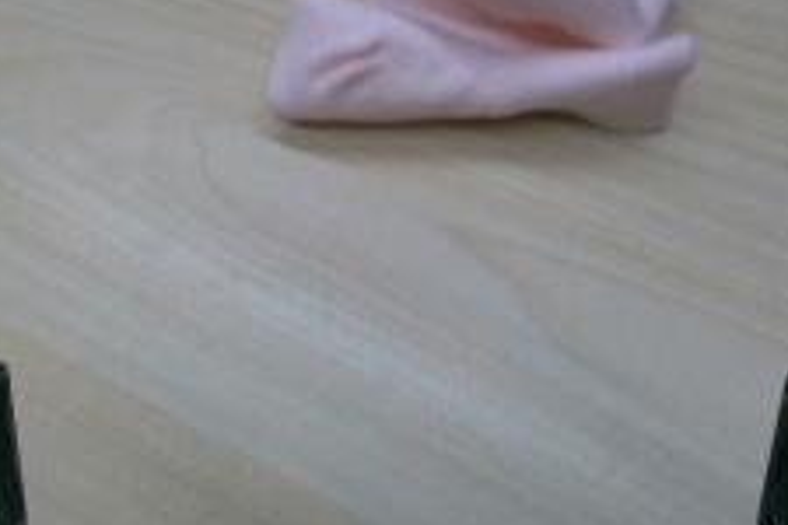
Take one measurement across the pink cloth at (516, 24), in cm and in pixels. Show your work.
True size ≈ 9.0 cm
Opposite edges: (287, 17), (658, 29)
Size in pixels = √((658 - 287)² + (29 - 17)²) = 371 px
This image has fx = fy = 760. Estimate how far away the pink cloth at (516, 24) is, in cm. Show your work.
Distance from the camera = focal length × true size / size in pixels = 760 × 9.0 / 371 = 18.4 cm
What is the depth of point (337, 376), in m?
0.16
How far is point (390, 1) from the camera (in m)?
0.20
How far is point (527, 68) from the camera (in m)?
0.18
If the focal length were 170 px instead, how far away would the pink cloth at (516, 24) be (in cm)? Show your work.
Distance from the camera = focal length × true size / size in pixels = 170 × 9.0 / 371 = 4.1 cm
